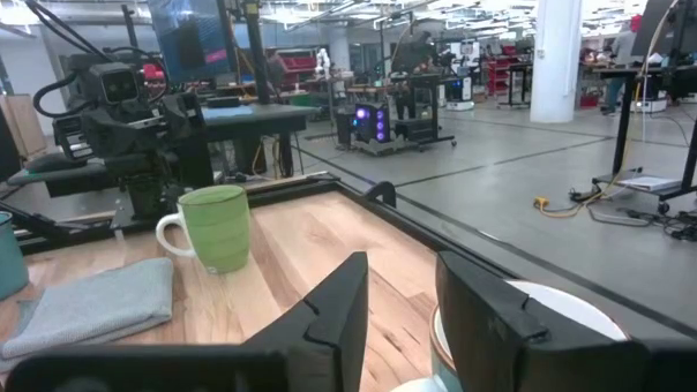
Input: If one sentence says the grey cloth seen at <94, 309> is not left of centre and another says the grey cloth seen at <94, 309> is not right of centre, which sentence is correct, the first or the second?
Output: the second
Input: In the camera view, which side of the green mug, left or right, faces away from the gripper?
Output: left
